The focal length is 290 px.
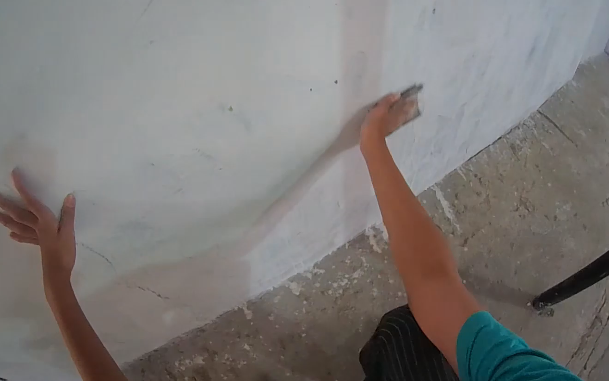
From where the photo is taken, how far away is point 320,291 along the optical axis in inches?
31.66

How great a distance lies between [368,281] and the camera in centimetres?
80.6

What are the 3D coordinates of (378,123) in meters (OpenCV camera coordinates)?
(0.120, -0.110, 0.445)

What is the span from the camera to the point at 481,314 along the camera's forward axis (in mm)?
230

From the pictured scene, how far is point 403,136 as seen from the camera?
1.965ft

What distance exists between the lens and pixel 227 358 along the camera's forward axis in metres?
0.70

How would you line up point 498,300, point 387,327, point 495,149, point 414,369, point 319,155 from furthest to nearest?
point 495,149 → point 498,300 → point 319,155 → point 387,327 → point 414,369

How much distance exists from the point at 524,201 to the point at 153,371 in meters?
1.47

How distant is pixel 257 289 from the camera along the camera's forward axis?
2.528 ft

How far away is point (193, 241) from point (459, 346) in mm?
435

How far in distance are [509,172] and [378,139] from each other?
88.9 centimetres

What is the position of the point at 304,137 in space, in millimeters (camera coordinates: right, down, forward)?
(0, -84, 447)

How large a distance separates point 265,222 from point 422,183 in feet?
1.88

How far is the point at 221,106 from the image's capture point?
0.34 m

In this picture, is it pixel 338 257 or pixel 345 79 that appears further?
pixel 338 257

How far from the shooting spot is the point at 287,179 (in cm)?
50.6

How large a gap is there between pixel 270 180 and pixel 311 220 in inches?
8.40

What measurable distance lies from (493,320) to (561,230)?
99.5cm

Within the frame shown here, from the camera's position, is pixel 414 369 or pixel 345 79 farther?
pixel 345 79

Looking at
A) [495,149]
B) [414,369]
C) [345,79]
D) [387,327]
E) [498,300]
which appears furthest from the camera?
[495,149]

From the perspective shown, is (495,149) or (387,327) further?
(495,149)

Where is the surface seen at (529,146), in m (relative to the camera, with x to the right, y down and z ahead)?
(1.056, -0.220, 1.029)

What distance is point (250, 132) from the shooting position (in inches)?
15.37
